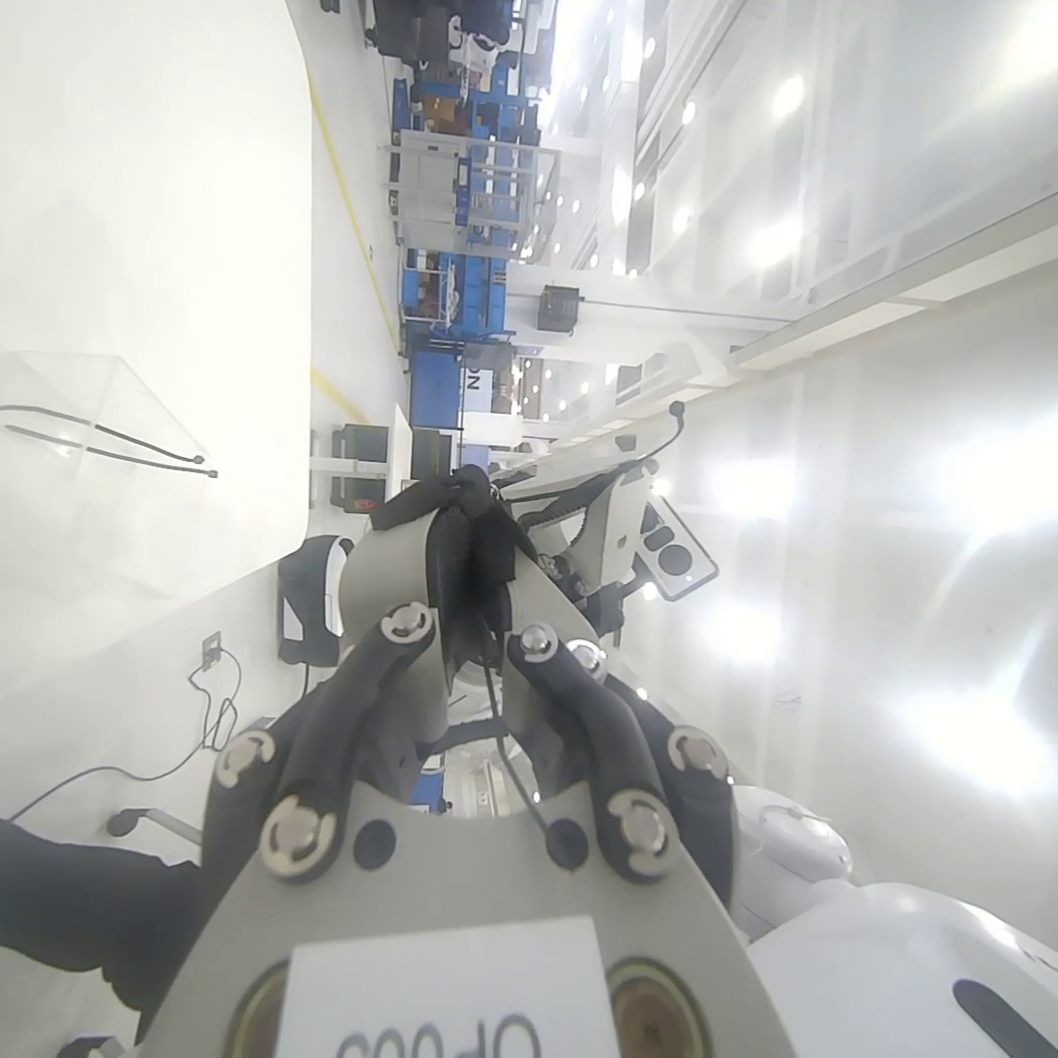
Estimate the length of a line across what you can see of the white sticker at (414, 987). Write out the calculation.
True size ~ 3.5 cm
Endpoints: (288, 987), (606, 987)
Apparent size = 606 - 288 = 318 px
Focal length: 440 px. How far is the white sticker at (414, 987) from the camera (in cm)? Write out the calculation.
Depth = focal length * true size / apparent size = 440 * 3.5 / 318 = 4.8 cm
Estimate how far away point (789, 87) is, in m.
4.367
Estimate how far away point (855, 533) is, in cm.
403.3
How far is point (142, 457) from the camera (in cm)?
28.2
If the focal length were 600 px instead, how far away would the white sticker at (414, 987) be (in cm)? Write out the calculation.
Depth = focal length * true size / apparent size = 600 * 3.5 / 318 = 6.6 cm
